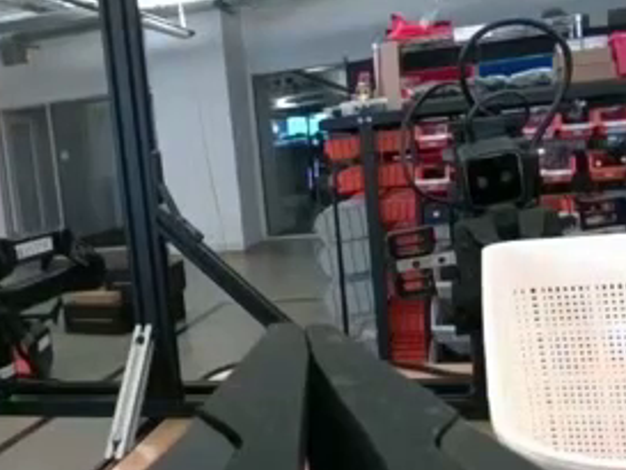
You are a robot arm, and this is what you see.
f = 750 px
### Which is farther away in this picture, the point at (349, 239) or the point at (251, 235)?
point at (251, 235)

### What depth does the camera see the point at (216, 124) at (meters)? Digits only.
4.96

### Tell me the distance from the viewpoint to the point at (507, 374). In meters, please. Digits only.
0.41

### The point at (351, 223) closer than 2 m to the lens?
nope

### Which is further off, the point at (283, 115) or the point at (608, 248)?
point at (283, 115)

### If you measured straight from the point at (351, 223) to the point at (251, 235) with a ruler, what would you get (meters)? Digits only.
2.28

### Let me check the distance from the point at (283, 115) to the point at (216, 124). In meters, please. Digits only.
0.45

